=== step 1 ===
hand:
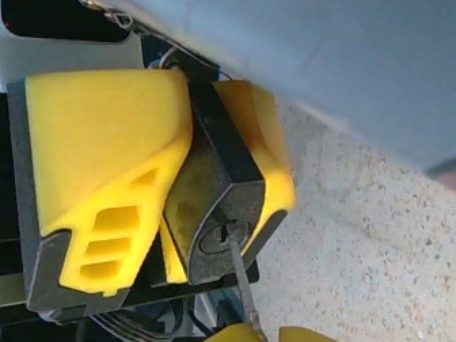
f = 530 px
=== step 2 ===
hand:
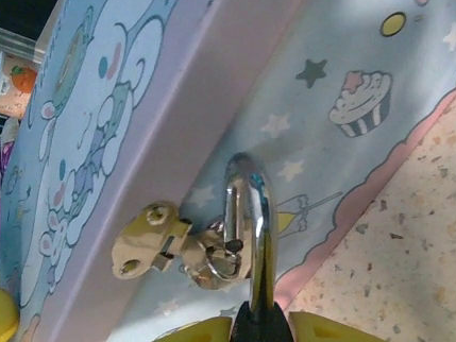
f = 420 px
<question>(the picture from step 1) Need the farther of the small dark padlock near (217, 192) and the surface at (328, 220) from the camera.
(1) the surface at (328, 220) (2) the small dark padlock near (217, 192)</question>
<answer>1</answer>
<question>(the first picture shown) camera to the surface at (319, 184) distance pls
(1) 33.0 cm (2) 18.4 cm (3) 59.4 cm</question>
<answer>1</answer>
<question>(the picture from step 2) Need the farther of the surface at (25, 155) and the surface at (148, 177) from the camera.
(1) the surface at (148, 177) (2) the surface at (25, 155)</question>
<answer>2</answer>
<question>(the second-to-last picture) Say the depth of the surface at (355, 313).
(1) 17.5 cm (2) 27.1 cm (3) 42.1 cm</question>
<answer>2</answer>
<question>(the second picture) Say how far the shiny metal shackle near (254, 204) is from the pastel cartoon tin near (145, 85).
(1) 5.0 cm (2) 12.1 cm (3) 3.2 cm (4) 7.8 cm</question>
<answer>3</answer>
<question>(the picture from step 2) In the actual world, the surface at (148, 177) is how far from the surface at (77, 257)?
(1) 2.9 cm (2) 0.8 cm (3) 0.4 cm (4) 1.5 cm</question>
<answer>1</answer>
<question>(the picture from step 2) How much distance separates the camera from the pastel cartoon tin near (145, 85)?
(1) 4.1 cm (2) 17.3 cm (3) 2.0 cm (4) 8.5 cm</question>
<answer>4</answer>
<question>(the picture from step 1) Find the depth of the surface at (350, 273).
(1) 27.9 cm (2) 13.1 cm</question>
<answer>1</answer>
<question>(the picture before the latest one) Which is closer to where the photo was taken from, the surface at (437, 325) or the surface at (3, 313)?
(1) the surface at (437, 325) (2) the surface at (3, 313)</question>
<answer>2</answer>
